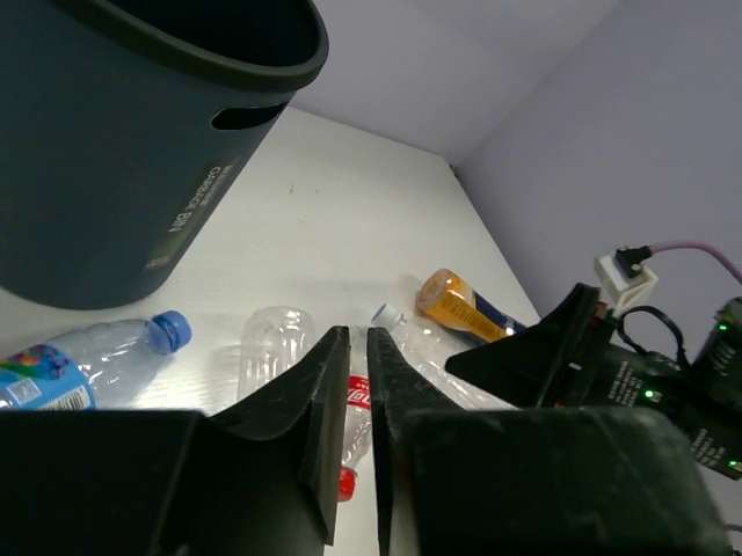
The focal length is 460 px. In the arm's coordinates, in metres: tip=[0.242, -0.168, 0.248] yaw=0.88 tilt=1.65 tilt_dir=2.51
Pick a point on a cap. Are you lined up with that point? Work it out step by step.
Cap: pixel (349, 475)
Going straight down, the gripper lands at: (153, 525)
Offset right in the image ≈ 0.127 m
Offset up in the image ≈ 0.049 m
Image right, in the arm's axes = (cos(yaw), sin(yaw)) = (cos(0.88), sin(0.88)) = (0.637, 0.771)
Image up, in the arm's axes = (-sin(yaw), cos(yaw)) = (-0.771, 0.637)
Move = offset right × image right + offset up × image up = 0.127 × (0.637, 0.771) + 0.049 × (-0.771, 0.637) = (0.043, 0.129) m
New position = tip + move = (0.242, -0.168) + (0.043, 0.129) = (0.285, -0.039) m
Length of the move = √(0.043² + 0.129²) = 0.136 m
Lined up (within 0.02 m)? 0.136 ≥ 0.02, so no
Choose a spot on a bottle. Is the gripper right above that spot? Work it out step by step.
Bottle: pixel (99, 365)
Going straight down, the gripper lands at: (153, 525)
Offset right in the image ≈ -0.071 m
Offset up in the image ≈ 0.096 m
Image right, in the arm's axes = (cos(yaw), sin(yaw)) = (cos(0.88), sin(0.88)) = (0.637, 0.771)
Image up, in the arm's axes = (-sin(yaw), cos(yaw)) = (-0.771, 0.637)
Move = offset right × image right + offset up × image up = -0.071 × (0.637, 0.771) + 0.096 × (-0.771, 0.637) = (-0.119, 0.006) m
New position = tip + move = (0.242, -0.168) + (-0.119, 0.006) = (0.123, -0.162) m
Length of the move = √((-0.119)² + 0.006²) = 0.119 m
Lined up (within 0.02 m)? 0.119 ≥ 0.02, so no
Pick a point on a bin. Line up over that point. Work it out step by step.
Bin: pixel (140, 103)
Going straight down, the gripper lands at: (153, 525)
Offset right in the image ≈ -0.100 m
Offset up in the image ≈ 0.115 m
Image right, in the arm's axes = (cos(yaw), sin(yaw)) = (cos(0.88), sin(0.88)) = (0.637, 0.771)
Image up, in the arm's axes = (-sin(yaw), cos(yaw)) = (-0.771, 0.637)
Move = offset right × image right + offset up × image up = -0.100 × (0.637, 0.771) + 0.115 × (-0.771, 0.637) = (-0.152, -0.004) m
New position = tip + move = (0.242, -0.168) + (-0.152, -0.004) = (0.090, -0.172) m
Length of the move = √((-0.152)² + (-0.004)²) = 0.152 m
Lined up before the move (within 0.02 m)? 0.152 ≥ 0.02, so no
